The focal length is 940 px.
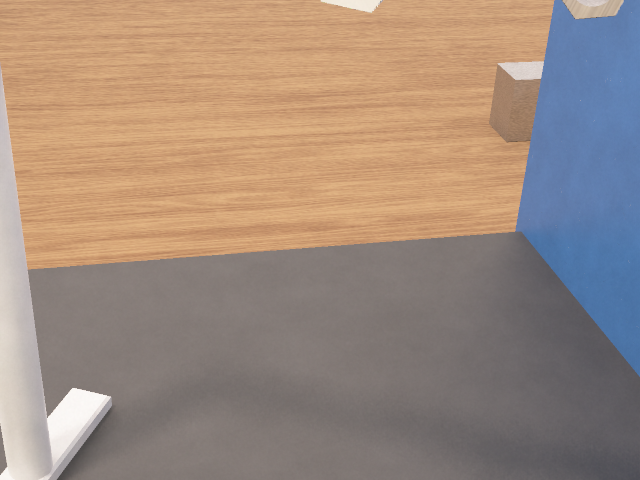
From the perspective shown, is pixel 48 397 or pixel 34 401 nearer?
pixel 34 401

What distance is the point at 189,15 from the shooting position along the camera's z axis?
434.3 centimetres

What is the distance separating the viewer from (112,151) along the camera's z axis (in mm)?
3048

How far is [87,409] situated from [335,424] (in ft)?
0.562

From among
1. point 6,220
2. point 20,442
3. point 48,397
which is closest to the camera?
point 6,220

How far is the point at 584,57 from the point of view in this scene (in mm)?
770

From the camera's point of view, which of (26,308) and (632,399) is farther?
(632,399)

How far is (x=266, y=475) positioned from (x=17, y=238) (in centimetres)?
22.8

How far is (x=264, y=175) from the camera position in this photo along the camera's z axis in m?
2.945

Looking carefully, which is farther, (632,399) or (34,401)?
(632,399)

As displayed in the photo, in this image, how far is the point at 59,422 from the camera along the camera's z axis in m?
0.633

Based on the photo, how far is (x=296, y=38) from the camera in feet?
13.527

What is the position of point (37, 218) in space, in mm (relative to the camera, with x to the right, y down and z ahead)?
(-793, -60, 2648)

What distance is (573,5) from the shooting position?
0.357m

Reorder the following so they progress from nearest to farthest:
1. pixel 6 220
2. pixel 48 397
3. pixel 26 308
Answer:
1. pixel 6 220
2. pixel 26 308
3. pixel 48 397

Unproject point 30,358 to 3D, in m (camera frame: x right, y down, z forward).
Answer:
(-0.167, 0.068, 0.545)

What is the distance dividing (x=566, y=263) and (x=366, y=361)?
220 millimetres

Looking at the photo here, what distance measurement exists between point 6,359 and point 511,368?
0.378 m

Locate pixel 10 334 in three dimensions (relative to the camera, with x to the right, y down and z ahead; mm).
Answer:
(-174, 53, 529)

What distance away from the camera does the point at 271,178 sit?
9.611 feet

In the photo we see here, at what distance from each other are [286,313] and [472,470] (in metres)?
0.218

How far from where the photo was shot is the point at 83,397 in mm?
656
